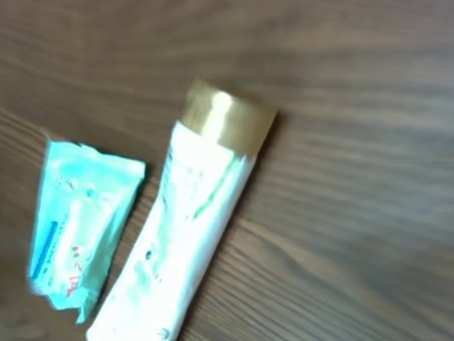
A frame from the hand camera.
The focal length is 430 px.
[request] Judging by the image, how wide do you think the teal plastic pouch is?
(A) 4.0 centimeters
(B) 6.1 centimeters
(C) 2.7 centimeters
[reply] (B)
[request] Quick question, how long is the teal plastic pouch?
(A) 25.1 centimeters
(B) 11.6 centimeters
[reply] (B)
